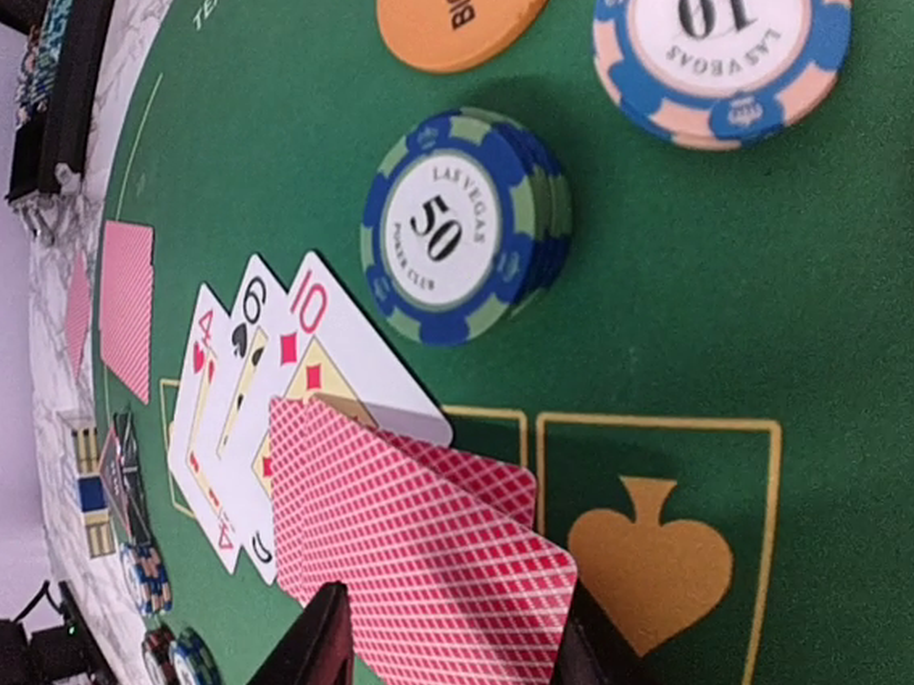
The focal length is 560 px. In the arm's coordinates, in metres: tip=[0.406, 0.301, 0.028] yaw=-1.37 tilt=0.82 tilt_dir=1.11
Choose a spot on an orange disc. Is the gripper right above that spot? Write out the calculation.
Orange disc: pixel (455, 4)
Going straight down, the gripper lands at: (459, 602)
Gap right in the picture ≈ -0.002 m
Gap up in the picture ≈ 0.119 m
Picture right, in the arm's axes = (cos(yaw), sin(yaw)) = (cos(-1.37), sin(-1.37)) = (0.199, -0.980)
Picture up, in the arm's axes = (-sin(yaw), cos(yaw)) = (0.980, 0.199)
Move = gap right × picture right + gap up × picture up = -0.002 × (0.199, -0.980) + 0.119 × (0.980, 0.199) = (0.116, 0.026) m
New position = tip + move = (0.406, 0.301) + (0.116, 0.026) = (0.522, 0.327) m
Length of the move = √(0.116² + 0.026²) = 0.119 m
Lined up (within 0.02 m)? 0.119 ≥ 0.02, so no
